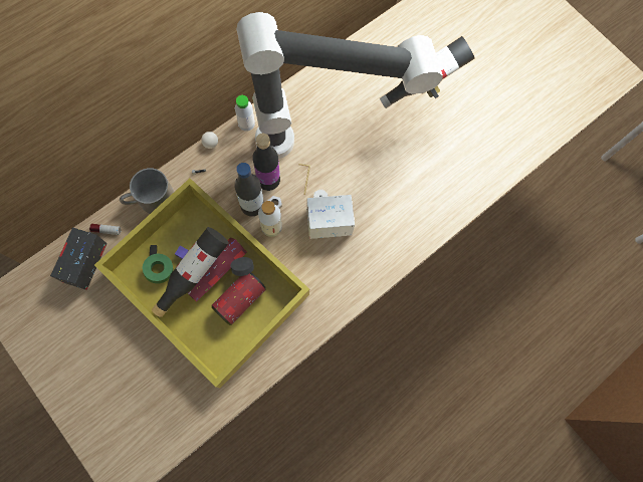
As for the bottle at (248, 190) and pixel (640, 430), the farther away is pixel (640, 430).
As for pixel (234, 199) and pixel (611, 338), the farther away is pixel (611, 338).
The camera's distance to the box at (78, 258) comes out to 1.31 meters.
Along the camera's viewing axis, the cap at (242, 266) is 1.32 meters out.
From the lens, pixel (306, 176) is about 1.47 meters away.
